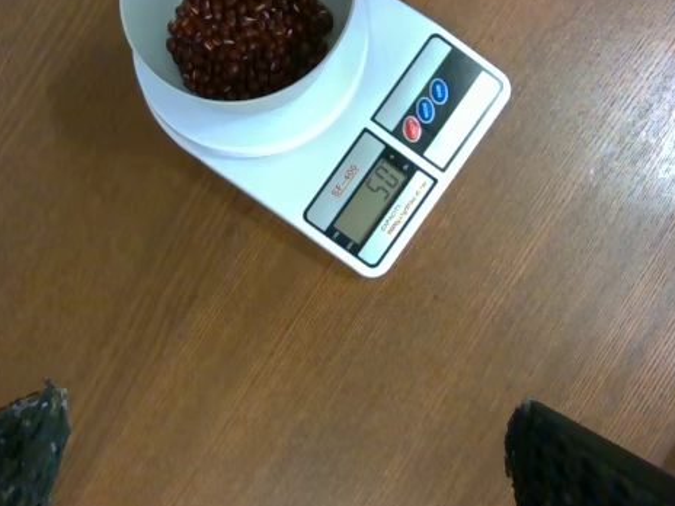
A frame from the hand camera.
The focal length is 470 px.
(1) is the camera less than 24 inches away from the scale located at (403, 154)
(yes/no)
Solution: yes
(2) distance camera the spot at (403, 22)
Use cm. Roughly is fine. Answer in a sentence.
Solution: The camera is separated from the spot at (403, 22) by 30 centimetres.
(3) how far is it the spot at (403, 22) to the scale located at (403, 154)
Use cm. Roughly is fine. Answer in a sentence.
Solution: Measured point to point, the spot at (403, 22) and the scale located at (403, 154) are 8 centimetres apart.
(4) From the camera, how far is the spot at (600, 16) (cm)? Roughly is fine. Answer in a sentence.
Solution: The distance between the lens and the spot at (600, 16) is 32 centimetres.
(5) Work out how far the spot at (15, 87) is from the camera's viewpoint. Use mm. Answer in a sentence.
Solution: From the lens, the spot at (15, 87) is about 316 millimetres away.
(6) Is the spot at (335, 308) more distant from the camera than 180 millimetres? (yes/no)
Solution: yes
